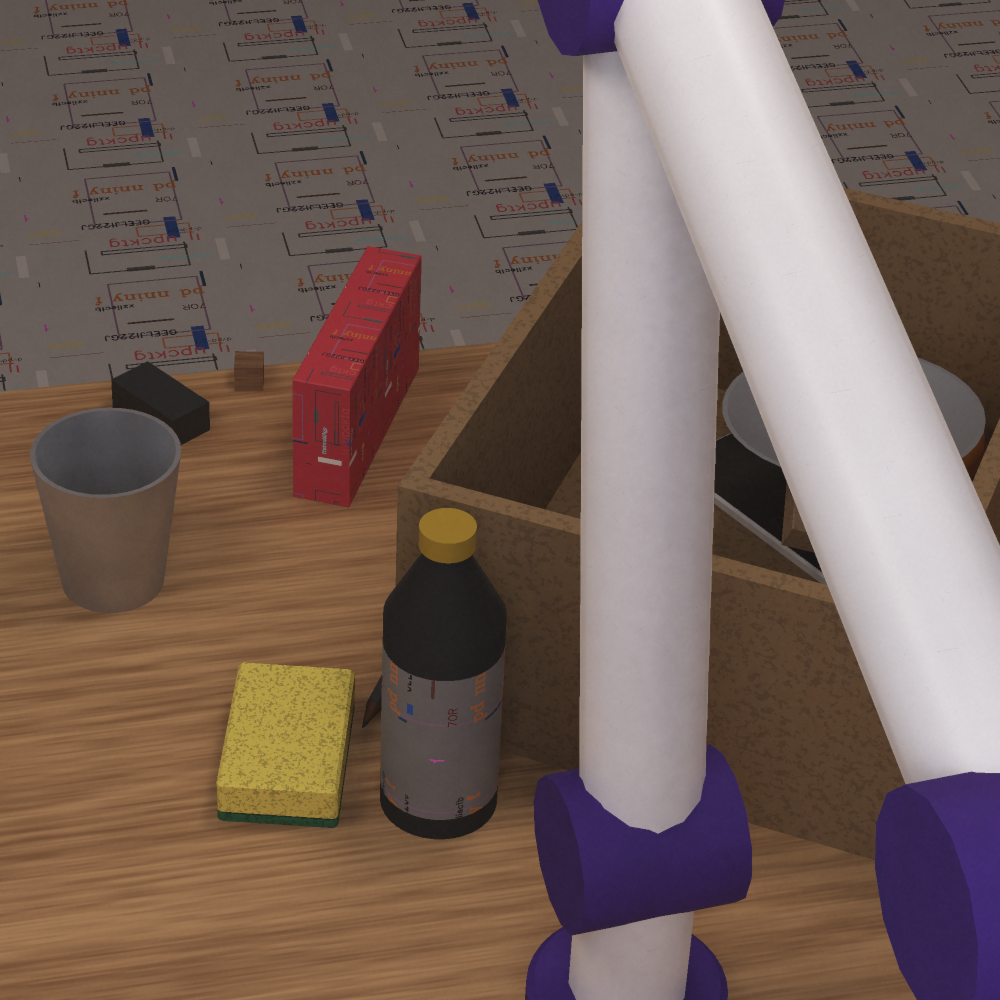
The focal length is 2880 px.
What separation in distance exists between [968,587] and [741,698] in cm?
59.3

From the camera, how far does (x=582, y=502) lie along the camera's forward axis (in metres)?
1.305

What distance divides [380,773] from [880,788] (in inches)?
10.82

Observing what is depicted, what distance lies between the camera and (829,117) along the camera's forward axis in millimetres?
3584

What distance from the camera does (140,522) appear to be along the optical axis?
1680 mm

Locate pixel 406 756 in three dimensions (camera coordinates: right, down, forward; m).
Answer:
(-0.051, 0.139, 1.554)

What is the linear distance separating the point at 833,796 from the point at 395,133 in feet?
6.760

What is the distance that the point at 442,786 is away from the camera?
1.561 m

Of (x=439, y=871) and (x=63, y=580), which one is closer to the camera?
(x=439, y=871)

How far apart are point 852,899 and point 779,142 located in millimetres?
601

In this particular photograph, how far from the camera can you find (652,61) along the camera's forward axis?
1.122 m

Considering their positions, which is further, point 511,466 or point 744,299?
point 511,466

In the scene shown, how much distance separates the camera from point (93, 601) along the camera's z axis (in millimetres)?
1720

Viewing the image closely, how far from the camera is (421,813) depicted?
157.5 centimetres

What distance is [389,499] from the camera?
182.4 centimetres

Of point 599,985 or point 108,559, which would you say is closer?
point 599,985

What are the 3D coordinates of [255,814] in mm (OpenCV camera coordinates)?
(-135, 174, 1587)

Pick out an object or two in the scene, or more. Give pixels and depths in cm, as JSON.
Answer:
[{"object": "block", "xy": [162, 400], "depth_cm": 186.0}, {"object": "sponge", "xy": [286, 745], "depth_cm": 159.8}]
